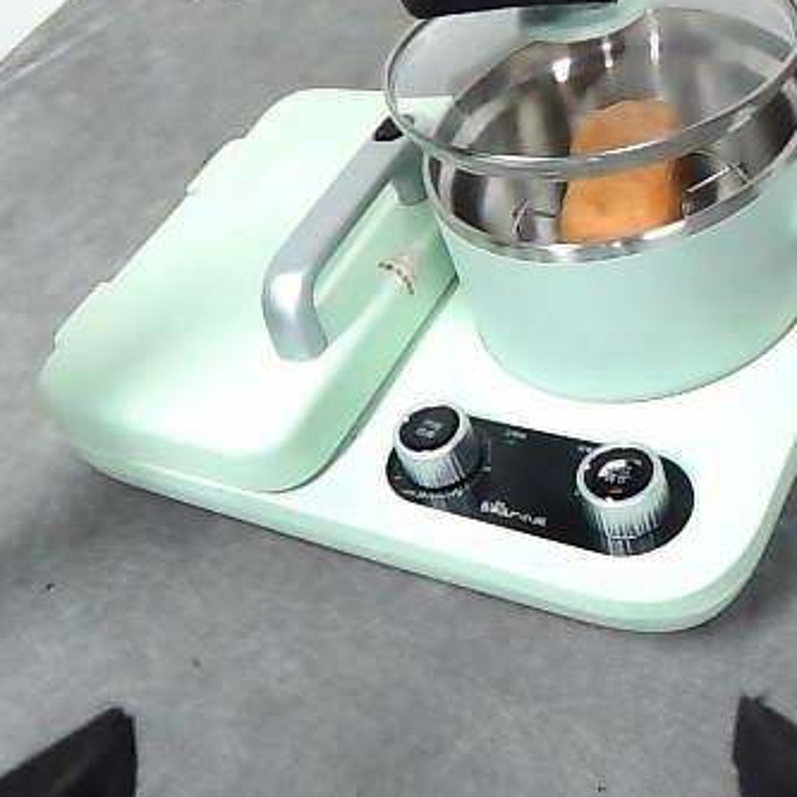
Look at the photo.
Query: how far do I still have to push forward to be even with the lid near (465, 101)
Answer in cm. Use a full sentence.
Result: Only counting the approach direction, the lid near (465, 101) is forward of the fingertip plane by 36.9 cm.
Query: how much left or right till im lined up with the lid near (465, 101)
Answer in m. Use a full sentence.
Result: Measured sideways from the fingers, the position of the lid near (465, 101) is 0.013 m to the right.
